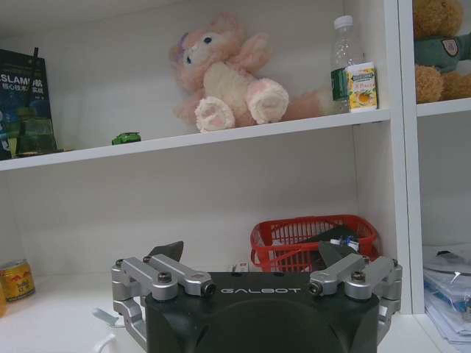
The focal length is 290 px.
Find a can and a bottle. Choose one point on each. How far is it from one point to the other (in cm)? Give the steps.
Can: at (16, 279), depth ≈ 70.8 cm
Bottle: at (344, 59), depth ≈ 52.8 cm
Difference in the image plane ≈ 87.3 cm
Depth difference = 70.8 - 52.8 = 18.0 cm
Total distance = √(difference in the image plane² + depth difference²) = √(87.3² + 18.0²) = 89.1 cm
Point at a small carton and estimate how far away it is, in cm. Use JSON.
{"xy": [362, 86], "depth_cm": 48.3}
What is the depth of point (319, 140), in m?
0.69
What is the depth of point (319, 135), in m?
0.69
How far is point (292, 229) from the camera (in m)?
0.72
